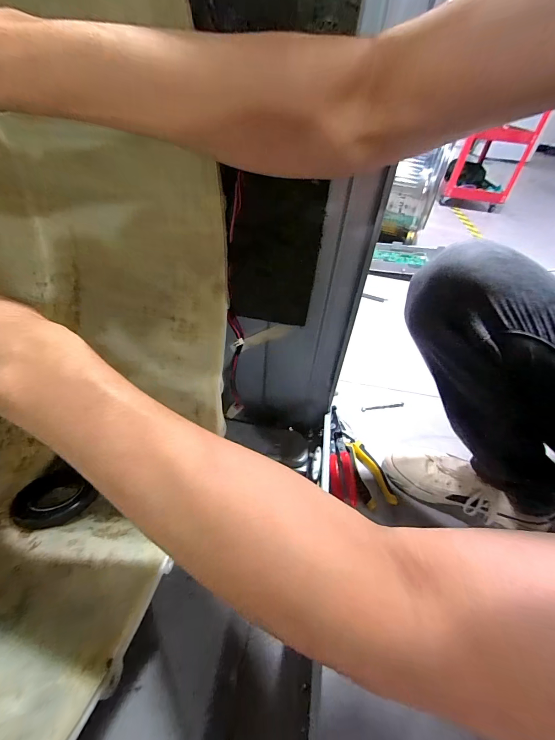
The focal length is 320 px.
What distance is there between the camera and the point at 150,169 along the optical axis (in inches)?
13.39

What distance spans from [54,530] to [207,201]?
344 mm

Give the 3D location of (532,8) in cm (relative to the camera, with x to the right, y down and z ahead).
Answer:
(12.7, -18.0, 16.1)

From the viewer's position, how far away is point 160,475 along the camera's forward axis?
0.16 meters

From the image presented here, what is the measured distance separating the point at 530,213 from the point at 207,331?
230.2 cm

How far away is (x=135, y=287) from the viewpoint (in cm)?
38.4

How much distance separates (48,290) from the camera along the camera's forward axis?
1.320ft

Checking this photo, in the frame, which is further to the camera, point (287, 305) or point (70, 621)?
point (287, 305)

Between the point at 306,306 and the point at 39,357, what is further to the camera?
the point at 306,306

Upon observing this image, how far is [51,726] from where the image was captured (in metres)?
0.16

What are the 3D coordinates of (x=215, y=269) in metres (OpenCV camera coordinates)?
(-0.071, -0.114, 0.368)

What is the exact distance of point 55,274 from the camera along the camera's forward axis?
40.5cm

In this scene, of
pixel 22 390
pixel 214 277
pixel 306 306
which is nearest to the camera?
pixel 22 390

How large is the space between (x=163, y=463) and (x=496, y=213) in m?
2.39

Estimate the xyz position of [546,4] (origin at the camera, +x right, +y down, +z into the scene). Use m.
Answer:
(0.131, -0.179, 0.158)

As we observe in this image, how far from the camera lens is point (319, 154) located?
254 millimetres

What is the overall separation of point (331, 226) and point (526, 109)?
204 mm

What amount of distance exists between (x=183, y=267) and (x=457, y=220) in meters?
1.85

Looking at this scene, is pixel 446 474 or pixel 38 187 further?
pixel 446 474

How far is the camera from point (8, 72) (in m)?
0.17

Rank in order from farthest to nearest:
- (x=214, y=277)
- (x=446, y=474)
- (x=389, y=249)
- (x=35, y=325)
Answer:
(x=389, y=249) → (x=446, y=474) → (x=214, y=277) → (x=35, y=325)

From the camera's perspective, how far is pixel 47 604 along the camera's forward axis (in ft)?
0.73

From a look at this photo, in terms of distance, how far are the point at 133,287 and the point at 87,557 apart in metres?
0.28
